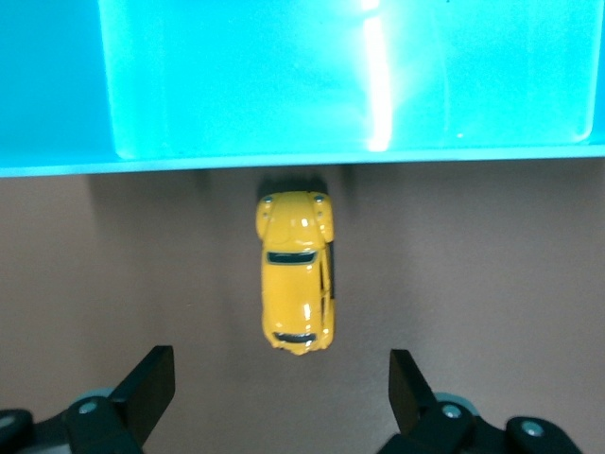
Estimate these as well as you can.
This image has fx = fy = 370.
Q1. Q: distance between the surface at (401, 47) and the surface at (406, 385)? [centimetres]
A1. 19.3 centimetres

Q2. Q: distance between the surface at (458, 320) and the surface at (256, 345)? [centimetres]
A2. 14.1 centimetres

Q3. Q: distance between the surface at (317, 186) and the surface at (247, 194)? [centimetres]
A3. 4.8 centimetres

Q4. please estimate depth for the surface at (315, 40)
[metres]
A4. 0.228 metres

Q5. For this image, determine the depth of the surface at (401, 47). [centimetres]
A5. 22.2 centimetres

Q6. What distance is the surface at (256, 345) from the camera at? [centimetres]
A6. 26.3 centimetres

